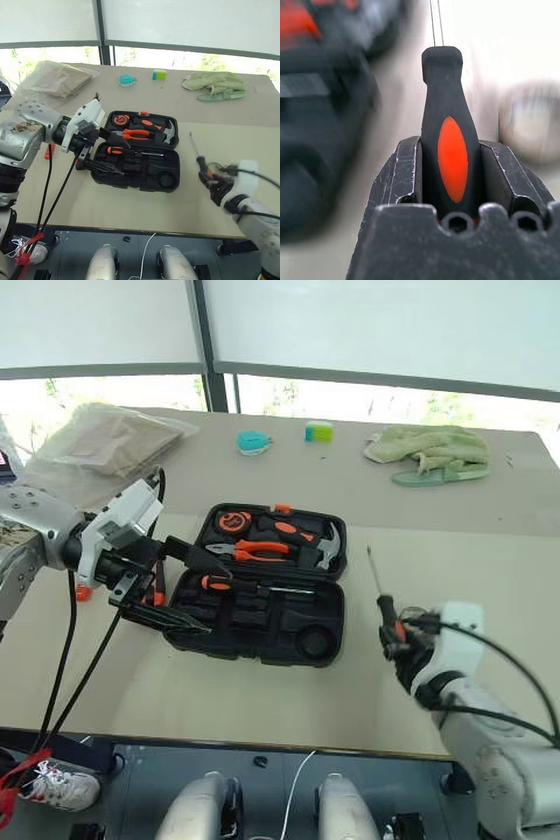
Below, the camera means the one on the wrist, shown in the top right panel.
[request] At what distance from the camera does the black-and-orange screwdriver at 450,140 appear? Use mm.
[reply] 81 millimetres
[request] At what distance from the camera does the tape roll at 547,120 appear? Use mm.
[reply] 130 millimetres
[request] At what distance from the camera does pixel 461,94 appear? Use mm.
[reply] 91 millimetres
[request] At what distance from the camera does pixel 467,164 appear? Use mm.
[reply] 79 millimetres
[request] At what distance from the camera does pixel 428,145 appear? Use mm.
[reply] 83 millimetres
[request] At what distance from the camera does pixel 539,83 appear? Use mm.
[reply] 142 millimetres
